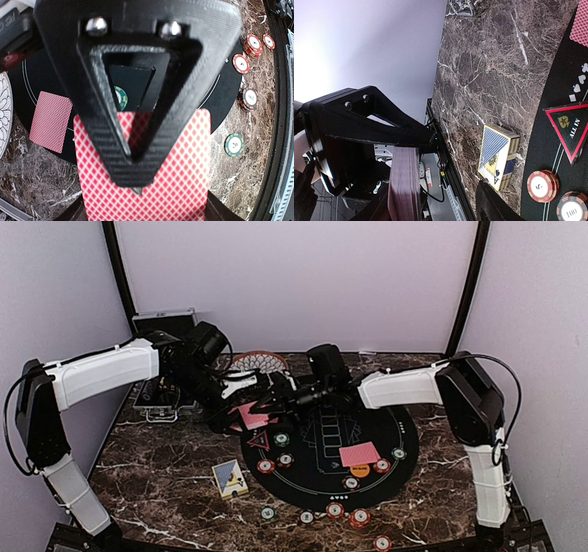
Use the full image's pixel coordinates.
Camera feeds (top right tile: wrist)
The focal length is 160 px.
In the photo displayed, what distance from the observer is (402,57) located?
53.9 centimetres

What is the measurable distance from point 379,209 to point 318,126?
7.3cm

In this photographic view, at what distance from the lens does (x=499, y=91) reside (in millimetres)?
234

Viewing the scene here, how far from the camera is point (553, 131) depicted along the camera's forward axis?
5.45 inches

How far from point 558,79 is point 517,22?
10.4 centimetres

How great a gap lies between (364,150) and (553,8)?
26.4 cm

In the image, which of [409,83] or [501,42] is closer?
[501,42]

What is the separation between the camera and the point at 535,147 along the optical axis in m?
0.164

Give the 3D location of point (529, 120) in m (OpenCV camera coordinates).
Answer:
(0.118, 0.013, 0.176)

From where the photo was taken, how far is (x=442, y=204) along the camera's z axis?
516 mm

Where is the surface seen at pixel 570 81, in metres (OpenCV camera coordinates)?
(0.133, -0.029, 0.115)

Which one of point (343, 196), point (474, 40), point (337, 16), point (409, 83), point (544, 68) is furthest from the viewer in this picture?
point (409, 83)

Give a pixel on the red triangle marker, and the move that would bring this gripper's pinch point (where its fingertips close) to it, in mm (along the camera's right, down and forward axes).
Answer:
(569, 130), offset (125, -33, 17)

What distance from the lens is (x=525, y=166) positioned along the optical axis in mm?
180

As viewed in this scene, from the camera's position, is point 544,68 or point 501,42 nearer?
point 544,68

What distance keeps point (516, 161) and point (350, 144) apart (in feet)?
0.691

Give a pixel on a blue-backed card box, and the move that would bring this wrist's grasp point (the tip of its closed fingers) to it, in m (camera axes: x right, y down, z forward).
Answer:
[498,156], offset (0.089, 0.015, 0.117)

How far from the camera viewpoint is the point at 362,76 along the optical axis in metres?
0.545

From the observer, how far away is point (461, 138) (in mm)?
376
